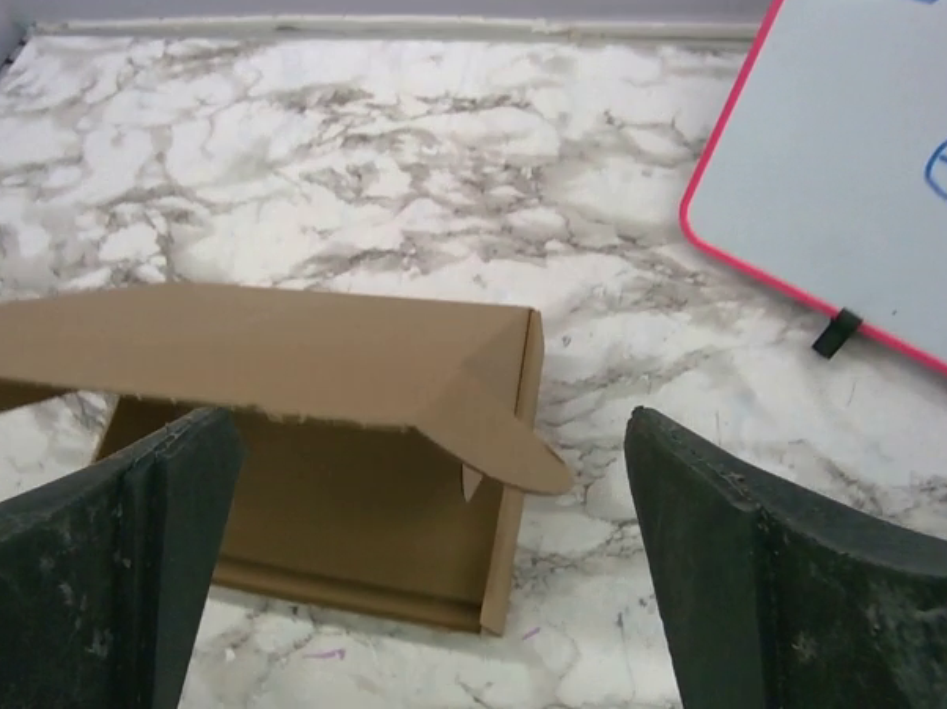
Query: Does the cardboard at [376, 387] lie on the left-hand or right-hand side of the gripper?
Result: Left
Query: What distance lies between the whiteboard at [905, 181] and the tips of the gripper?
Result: Roughly 0.356 m
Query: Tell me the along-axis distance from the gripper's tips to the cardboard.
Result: Roughly 0.046 m
